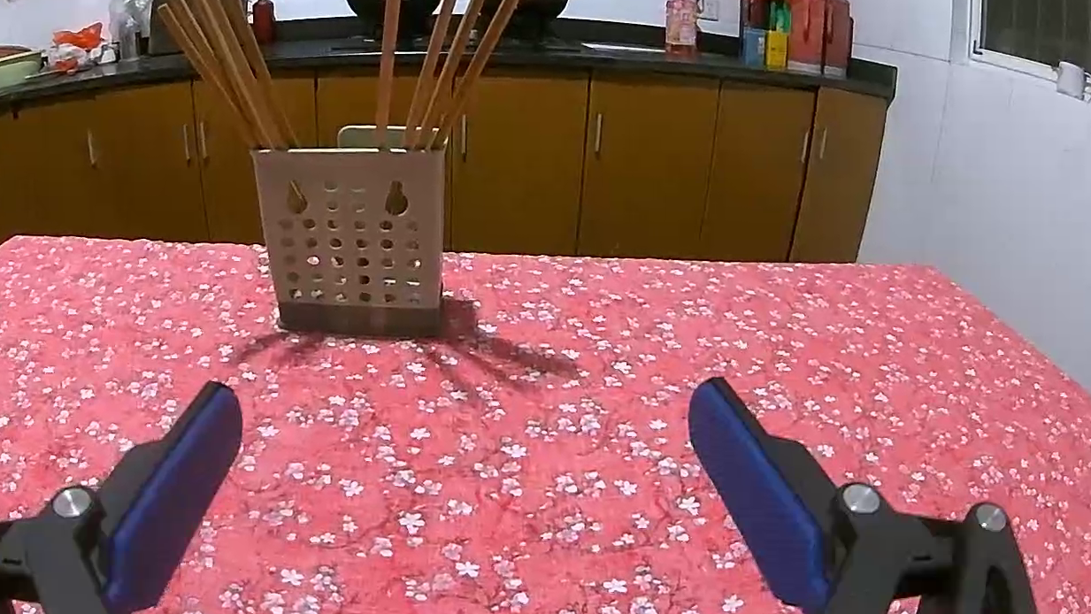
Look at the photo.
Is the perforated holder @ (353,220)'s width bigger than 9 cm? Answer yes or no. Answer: yes
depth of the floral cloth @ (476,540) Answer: roughly 0.233 m
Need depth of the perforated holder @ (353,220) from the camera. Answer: roughly 0.365 m
